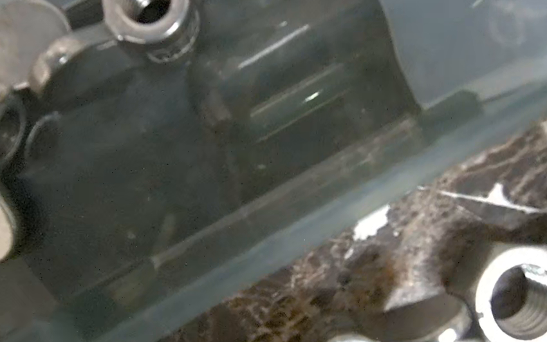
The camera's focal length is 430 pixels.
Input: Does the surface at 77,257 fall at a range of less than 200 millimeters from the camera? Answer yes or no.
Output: yes
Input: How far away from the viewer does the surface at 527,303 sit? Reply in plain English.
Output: 106 millimeters from the camera.
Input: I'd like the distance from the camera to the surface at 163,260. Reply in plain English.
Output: The camera is 106 millimeters from the surface at 163,260.
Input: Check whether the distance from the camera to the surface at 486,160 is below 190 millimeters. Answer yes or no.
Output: yes
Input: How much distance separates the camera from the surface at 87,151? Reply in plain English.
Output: Close to 105 millimeters.
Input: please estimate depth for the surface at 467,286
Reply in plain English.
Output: Close to 99 millimeters.
